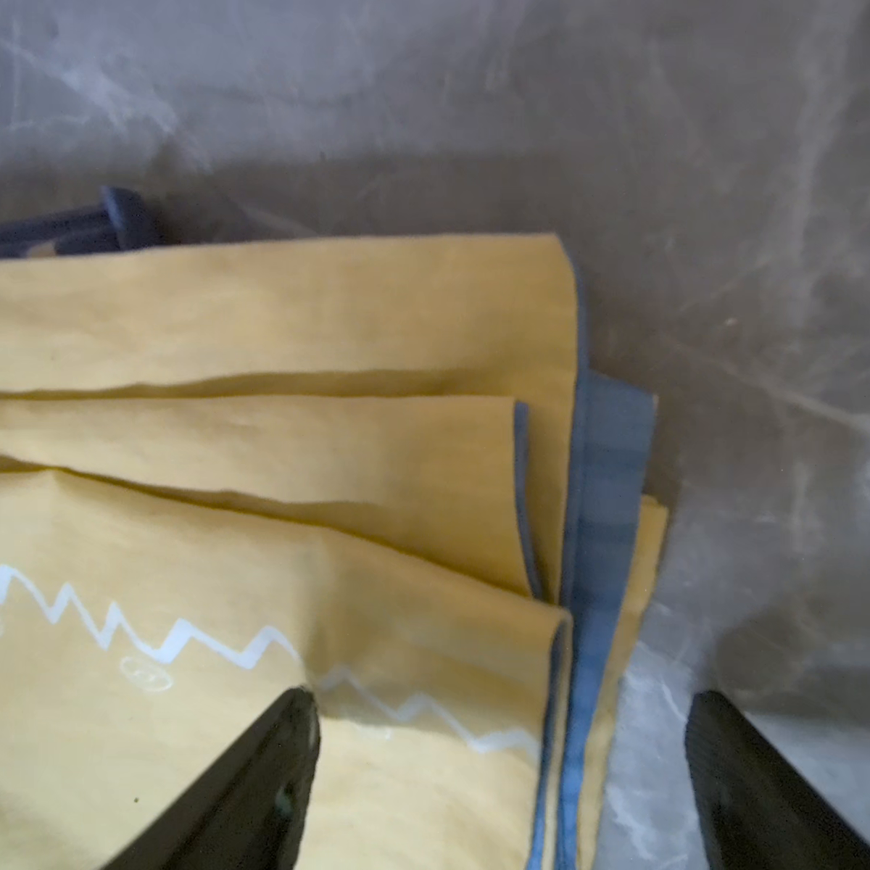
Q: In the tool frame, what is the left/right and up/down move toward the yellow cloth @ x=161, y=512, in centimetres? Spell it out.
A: six centimetres to the left; three centimetres up
